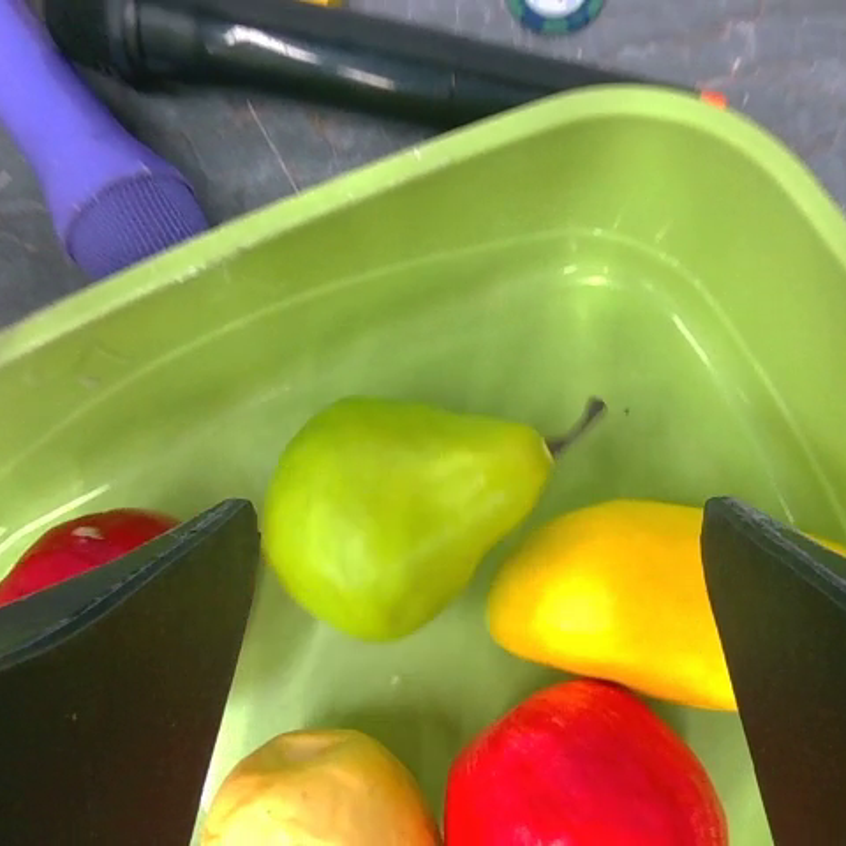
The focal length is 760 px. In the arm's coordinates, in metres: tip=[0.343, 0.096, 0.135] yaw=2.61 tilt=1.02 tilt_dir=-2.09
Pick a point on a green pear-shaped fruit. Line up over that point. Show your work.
Green pear-shaped fruit: pixel (409, 480)
Where the gripper would land: (489, 517)
Error right in the picture ≈ -0.021 m
Error up in the picture ≈ 0.011 m
Picture right, in the arm's axes = (cos(yaw), sin(yaw)) = (cos(2.61), sin(2.61)) = (-0.862, 0.507)
Picture up, in the arm's axes = (-sin(yaw), cos(yaw)) = (-0.507, -0.862)
Move = error right × picture right + error up × picture up = -0.021 × (-0.862, 0.507) + 0.011 × (-0.507, -0.862) = (0.013, -0.020) m
New position = tip + move = (0.343, 0.096) + (0.013, -0.020) = (0.356, 0.076) m
Distance to move = √(0.013² + (-0.020)²) = 0.024 m
Lined up before the move (within 0.02 m)? 0.024 ≥ 0.02, so no
